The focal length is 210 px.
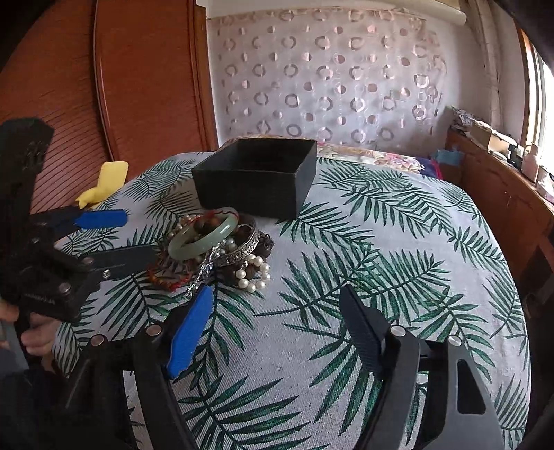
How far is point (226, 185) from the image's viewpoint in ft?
0.743

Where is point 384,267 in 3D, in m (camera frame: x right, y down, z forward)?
(0.097, 0.031, 0.172)

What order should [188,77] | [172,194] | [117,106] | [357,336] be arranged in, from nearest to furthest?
[357,336] → [172,194] → [117,106] → [188,77]

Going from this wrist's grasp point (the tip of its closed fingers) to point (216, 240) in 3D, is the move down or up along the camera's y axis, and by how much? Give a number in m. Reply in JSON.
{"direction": "up", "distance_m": 0.031}

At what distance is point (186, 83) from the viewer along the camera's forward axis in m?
0.994

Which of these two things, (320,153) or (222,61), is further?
(222,61)

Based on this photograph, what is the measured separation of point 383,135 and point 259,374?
216.6 cm

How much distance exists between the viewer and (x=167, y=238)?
0.215 metres

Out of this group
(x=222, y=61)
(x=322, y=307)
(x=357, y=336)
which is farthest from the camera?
(x=222, y=61)

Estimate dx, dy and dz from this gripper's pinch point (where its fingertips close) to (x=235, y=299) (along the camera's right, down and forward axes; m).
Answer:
(-0.033, 0.016, 0.032)

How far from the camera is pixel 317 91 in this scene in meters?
1.663

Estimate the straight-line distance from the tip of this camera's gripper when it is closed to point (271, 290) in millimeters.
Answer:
38

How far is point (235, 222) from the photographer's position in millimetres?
171

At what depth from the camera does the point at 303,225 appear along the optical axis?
0.224m

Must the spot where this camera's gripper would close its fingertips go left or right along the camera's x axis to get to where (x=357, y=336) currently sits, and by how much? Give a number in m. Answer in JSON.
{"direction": "right", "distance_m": 0.035}

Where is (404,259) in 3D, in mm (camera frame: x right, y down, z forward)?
(123, 25, 177)

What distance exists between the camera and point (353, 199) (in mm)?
260

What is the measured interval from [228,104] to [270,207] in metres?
2.286

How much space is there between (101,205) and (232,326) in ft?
1.268

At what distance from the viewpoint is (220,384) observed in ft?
0.356

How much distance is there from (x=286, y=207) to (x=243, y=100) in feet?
7.245

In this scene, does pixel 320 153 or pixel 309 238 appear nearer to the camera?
pixel 309 238

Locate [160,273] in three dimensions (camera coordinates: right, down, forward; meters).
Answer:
(-0.112, 0.039, 0.184)

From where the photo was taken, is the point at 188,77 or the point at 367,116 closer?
the point at 188,77

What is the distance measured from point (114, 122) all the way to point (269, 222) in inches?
37.80

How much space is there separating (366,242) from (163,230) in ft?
0.763

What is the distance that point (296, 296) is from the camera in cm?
16.0
